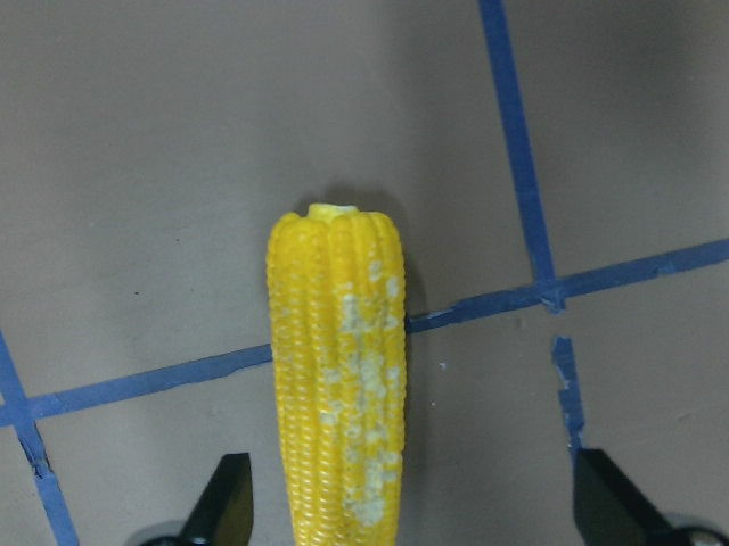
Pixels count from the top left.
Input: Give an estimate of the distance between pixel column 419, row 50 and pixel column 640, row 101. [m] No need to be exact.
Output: It comes to 0.09m.
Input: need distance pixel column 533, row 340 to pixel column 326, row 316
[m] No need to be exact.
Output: Around 0.10m, point to point.
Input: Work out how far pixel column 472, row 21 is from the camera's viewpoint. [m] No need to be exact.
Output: I'd estimate 0.21m.
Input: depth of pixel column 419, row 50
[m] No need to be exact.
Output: Depth: 0.21m.
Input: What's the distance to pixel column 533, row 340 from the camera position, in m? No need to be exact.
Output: Roughly 0.24m from the viewpoint.
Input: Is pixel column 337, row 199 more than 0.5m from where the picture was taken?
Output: no
